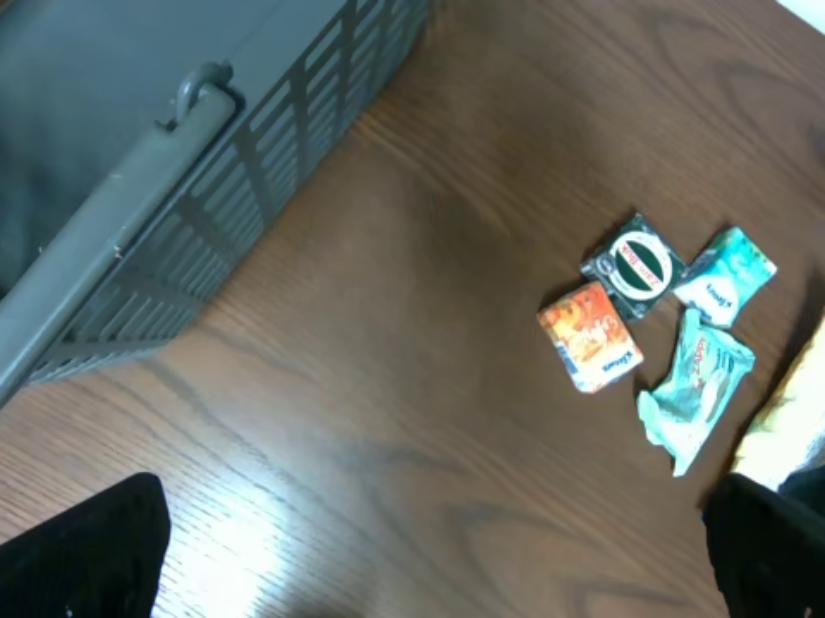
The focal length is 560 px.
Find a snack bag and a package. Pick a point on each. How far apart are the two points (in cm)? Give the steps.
Snack bag: pixel (731, 272), depth ≈ 45.2 cm
Package: pixel (681, 409), depth ≈ 44.1 cm
Difference in the image plane ≈ 11.9 cm
Depth difference = 45.2 - 44.1 = 1.1 cm
Distance = √(difference in the image plane² + depth difference²) = √(11.9² + 1.1²) = 12.0 cm
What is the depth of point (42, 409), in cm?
39.4
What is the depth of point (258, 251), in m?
0.430
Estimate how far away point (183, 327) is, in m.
0.384
